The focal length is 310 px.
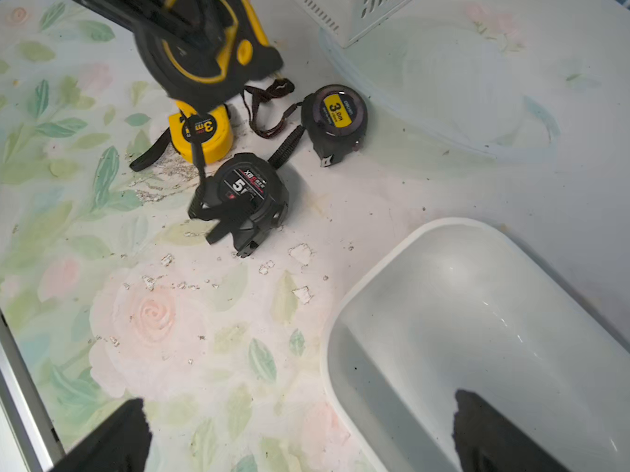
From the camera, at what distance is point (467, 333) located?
0.281 m

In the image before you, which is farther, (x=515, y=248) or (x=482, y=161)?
(x=482, y=161)

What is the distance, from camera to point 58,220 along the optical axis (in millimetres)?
293

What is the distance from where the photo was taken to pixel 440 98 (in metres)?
0.344

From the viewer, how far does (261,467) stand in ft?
0.822

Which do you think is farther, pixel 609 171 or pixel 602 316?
pixel 609 171

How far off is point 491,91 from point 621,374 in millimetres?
260

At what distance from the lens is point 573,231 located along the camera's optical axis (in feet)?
1.024

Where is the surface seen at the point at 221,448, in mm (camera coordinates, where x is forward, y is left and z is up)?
(252, 76, -159)

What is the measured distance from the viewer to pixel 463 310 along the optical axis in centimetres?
28.6

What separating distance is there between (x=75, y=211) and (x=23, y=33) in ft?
0.803

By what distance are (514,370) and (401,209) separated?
0.154 metres

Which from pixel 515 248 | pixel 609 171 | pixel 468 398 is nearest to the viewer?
pixel 468 398

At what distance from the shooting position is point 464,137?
33.3 centimetres

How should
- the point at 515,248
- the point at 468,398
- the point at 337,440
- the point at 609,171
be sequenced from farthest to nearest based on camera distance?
the point at 609,171 > the point at 337,440 > the point at 515,248 > the point at 468,398

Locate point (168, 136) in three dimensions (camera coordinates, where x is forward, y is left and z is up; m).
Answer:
(0.312, 0.153, 0.096)

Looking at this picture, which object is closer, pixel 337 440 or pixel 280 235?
pixel 337 440

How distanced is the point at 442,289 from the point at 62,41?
1.627 ft

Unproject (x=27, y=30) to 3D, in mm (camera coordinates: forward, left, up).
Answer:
(351, 354, 237)

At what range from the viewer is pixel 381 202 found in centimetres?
31.1

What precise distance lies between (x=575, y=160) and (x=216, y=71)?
353mm

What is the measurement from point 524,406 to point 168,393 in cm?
29.1

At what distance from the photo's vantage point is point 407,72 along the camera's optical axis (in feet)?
1.153
